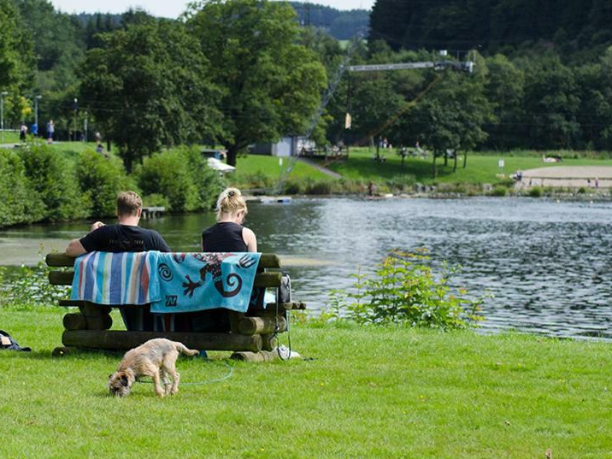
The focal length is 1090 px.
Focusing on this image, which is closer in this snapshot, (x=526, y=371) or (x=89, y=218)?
(x=526, y=371)

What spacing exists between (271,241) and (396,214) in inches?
1090

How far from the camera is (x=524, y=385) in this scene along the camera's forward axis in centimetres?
1020

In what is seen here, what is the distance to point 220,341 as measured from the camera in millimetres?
11077

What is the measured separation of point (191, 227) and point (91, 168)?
40.3 ft

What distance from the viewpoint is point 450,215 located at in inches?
3057

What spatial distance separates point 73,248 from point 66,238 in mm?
40634

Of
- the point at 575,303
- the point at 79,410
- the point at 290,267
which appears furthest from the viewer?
the point at 290,267

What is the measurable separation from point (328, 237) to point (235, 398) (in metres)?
46.6

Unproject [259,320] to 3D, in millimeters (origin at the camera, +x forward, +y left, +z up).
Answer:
(11110, 473, -921)

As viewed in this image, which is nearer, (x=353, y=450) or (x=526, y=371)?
(x=353, y=450)

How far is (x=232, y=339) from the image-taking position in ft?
36.2

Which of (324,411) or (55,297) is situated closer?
(324,411)

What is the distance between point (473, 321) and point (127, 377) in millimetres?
16564

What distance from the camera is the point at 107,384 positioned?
954 centimetres

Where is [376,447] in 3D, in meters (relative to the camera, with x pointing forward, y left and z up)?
(7.57, -0.49, -1.51)

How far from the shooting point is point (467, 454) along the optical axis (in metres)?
7.52

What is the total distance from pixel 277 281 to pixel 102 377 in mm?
2027

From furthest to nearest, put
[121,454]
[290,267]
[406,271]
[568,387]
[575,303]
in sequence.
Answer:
[290,267], [575,303], [406,271], [568,387], [121,454]

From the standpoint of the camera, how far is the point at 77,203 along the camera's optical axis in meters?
66.6

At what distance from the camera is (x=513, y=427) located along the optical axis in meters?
8.32

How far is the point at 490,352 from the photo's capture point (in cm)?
1267

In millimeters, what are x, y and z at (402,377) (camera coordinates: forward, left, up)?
(10433, -914, -1406)
